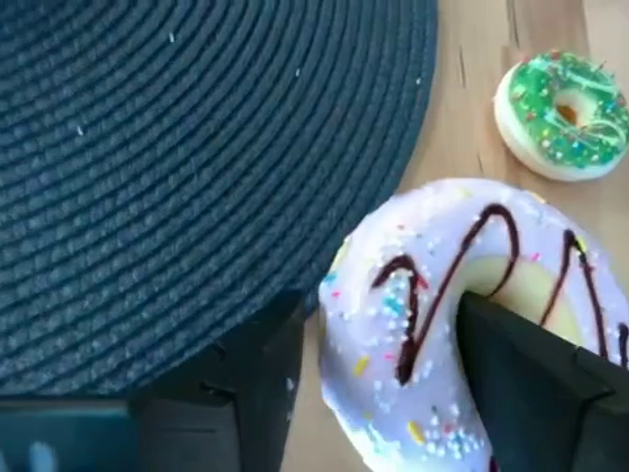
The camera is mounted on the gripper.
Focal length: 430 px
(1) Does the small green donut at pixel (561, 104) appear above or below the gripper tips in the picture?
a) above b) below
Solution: a) above
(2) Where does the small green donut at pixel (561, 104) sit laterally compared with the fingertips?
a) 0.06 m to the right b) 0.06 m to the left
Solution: a) 0.06 m to the right
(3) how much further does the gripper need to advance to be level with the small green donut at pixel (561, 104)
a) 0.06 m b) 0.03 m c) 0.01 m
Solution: a) 0.06 m
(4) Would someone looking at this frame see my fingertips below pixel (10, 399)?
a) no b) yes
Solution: a) no
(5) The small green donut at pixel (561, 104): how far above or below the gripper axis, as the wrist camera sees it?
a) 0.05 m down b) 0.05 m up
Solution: b) 0.05 m up
